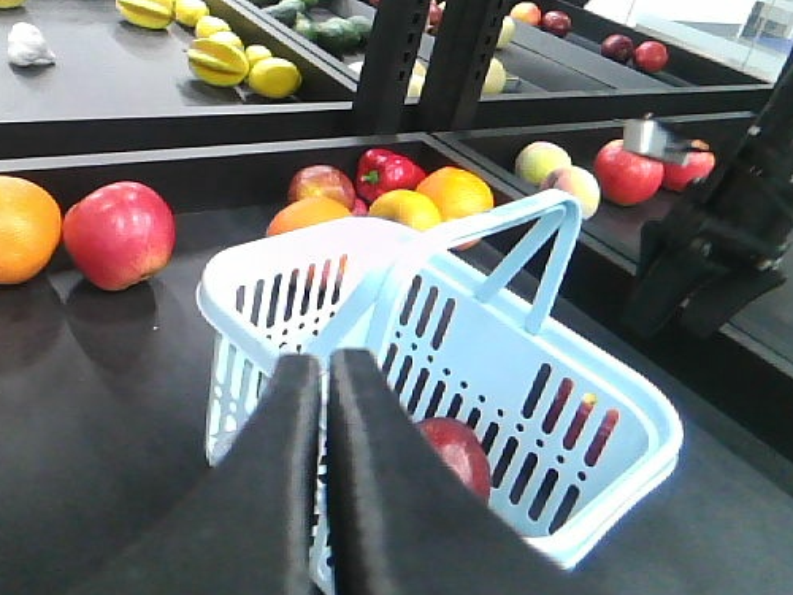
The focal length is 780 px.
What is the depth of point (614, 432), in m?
0.490
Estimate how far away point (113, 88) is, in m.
1.133
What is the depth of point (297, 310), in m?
0.579
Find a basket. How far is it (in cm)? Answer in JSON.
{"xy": [578, 435], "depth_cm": 52.8}
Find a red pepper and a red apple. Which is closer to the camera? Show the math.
Red pepper: at (384, 170), depth ≈ 94.4 cm
Red apple: at (119, 229), depth ≈ 66.8 cm
Depths: 66.8 < 94.4
Closer: red apple
